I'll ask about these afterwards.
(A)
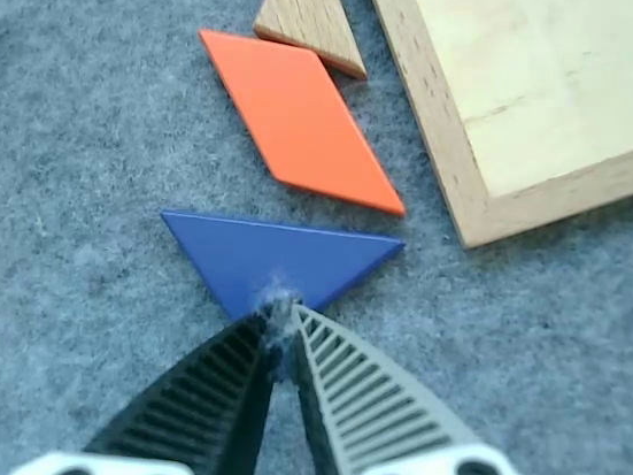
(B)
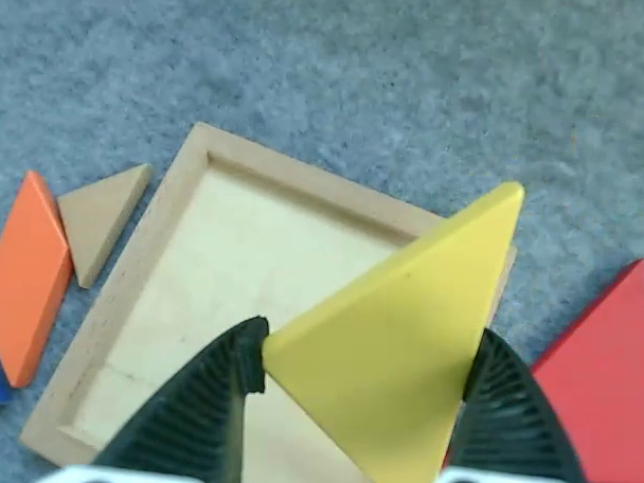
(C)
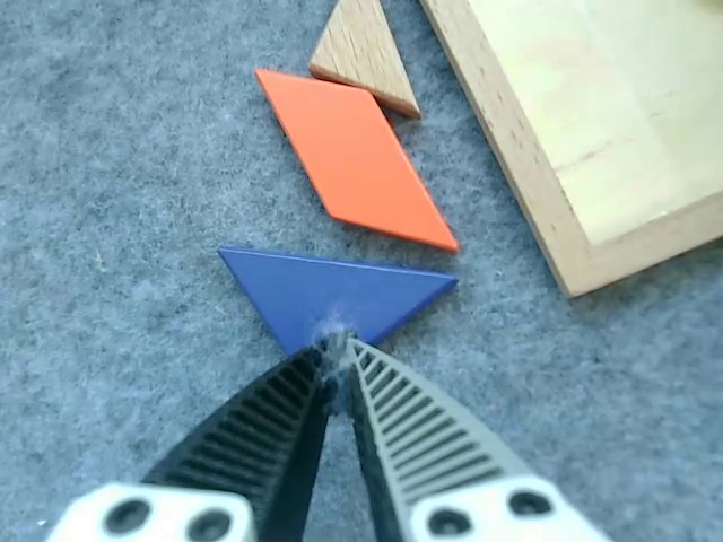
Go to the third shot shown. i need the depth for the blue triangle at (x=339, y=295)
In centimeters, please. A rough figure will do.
13 centimeters

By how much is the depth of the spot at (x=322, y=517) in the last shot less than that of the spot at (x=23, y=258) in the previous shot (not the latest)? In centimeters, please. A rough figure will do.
3 centimeters

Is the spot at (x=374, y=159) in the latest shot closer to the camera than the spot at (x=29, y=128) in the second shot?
Yes

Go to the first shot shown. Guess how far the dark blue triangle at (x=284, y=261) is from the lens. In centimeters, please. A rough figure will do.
13 centimeters

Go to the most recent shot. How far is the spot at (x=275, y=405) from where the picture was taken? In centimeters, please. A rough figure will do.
10 centimeters

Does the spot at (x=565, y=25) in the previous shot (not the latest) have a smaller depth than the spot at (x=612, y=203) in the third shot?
No

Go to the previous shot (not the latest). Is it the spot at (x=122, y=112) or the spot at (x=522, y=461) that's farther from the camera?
The spot at (x=122, y=112)

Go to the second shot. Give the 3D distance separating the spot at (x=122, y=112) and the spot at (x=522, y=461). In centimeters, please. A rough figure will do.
18 centimeters

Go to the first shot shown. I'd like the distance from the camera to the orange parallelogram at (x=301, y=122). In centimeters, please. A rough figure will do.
13 centimeters

